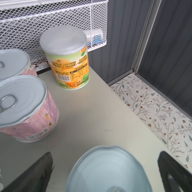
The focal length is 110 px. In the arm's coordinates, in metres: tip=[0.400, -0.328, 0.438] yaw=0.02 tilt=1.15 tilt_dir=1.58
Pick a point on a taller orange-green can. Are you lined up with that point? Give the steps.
Taller orange-green can: at (66, 56)
Spot straight below the gripper: (103, 161)
Offset right in the image ≈ -0.058 m
Offset up in the image ≈ 0.132 m
Image right, in the arm's axes = (cos(yaw), sin(yaw)) = (cos(0.02), sin(0.02)) = (1.000, 0.020)
Image up, in the arm's axes = (-sin(yaw), cos(yaw)) = (-0.020, 1.000)
Move = offset right × image right + offset up × image up = -0.058 × (1.000, 0.020) + 0.132 × (-0.020, 1.000) = (-0.061, 0.131) m
New position = tip + move = (0.400, -0.328) + (-0.061, 0.131) = (0.339, -0.197) m
Length of the move = √((-0.061)² + 0.131²) = 0.145 m
Lined up (within 0.02 m)? 0.145 ≥ 0.02, so no
